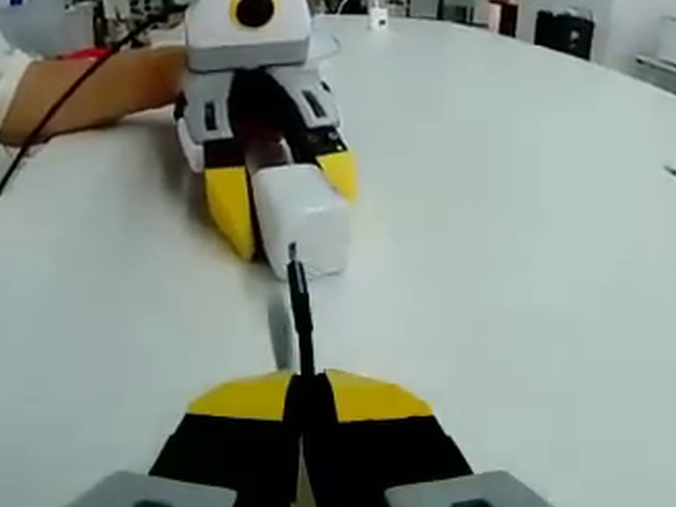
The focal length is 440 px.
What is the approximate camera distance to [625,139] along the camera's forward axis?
0.417 m

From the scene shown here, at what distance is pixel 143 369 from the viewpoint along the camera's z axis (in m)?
0.141

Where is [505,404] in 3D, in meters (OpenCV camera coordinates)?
(0.059, 0.055, 0.139)

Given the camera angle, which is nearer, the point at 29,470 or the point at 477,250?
the point at 29,470

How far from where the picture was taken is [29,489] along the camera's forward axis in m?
0.092

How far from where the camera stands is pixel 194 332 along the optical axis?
0.525ft

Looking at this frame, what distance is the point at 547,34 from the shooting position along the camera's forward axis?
245.2cm

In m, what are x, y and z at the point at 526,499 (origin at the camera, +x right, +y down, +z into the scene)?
(0.031, 0.041, 0.058)

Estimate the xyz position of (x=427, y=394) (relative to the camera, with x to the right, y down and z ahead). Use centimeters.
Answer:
(3.1, 4.9, 14.3)

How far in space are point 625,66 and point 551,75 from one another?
7.688 ft

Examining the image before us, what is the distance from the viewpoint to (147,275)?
18.5cm

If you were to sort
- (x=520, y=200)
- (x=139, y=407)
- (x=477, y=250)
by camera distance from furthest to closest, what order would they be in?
(x=520, y=200), (x=477, y=250), (x=139, y=407)

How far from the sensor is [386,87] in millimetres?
514

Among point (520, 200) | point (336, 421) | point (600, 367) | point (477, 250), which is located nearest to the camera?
point (336, 421)

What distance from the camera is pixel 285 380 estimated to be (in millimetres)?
113

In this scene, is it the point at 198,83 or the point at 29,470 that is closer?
the point at 29,470

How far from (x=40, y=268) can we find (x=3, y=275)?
0.021m

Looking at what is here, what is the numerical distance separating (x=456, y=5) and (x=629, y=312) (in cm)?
622.7

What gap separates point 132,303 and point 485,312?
149 mm

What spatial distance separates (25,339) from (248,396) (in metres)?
0.111

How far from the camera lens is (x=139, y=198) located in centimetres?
24.2

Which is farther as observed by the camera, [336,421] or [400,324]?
[400,324]

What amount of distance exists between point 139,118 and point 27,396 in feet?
1.053
